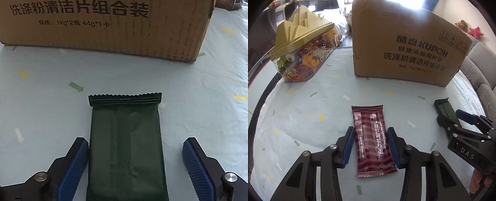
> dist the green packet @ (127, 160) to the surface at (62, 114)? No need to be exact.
6 centimeters.
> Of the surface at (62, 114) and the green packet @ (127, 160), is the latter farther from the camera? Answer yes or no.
No.
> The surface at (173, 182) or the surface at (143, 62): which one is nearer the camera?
The surface at (173, 182).
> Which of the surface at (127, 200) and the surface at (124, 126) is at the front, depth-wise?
The surface at (127, 200).
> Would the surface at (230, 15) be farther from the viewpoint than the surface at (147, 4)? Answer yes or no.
Yes.
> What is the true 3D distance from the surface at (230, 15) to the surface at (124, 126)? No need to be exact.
21 centimeters.
